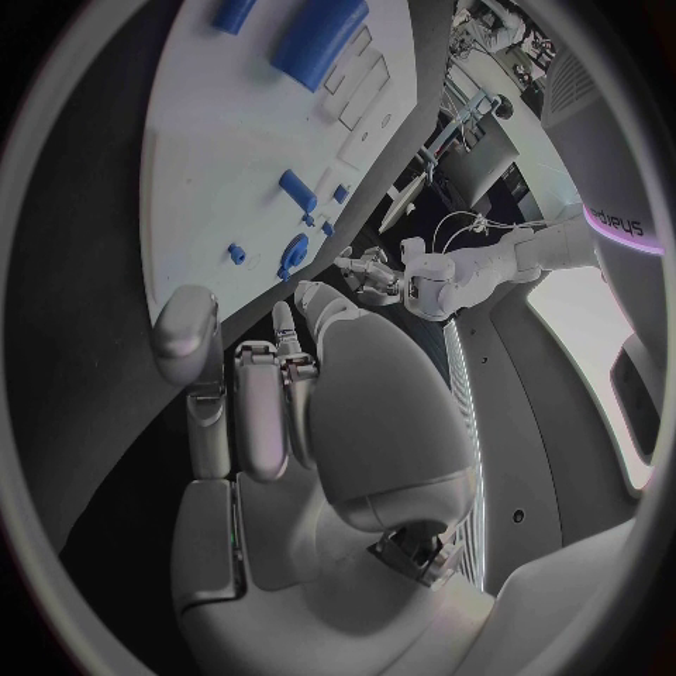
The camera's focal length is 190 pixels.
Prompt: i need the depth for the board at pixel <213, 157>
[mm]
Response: About 83 mm.

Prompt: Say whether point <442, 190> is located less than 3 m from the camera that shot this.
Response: Yes.

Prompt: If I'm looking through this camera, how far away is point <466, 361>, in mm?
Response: About 1874 mm.

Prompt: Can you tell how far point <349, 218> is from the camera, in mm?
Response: About 518 mm.

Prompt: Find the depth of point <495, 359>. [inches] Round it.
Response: About 58 in.

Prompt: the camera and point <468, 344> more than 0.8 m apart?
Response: Yes.

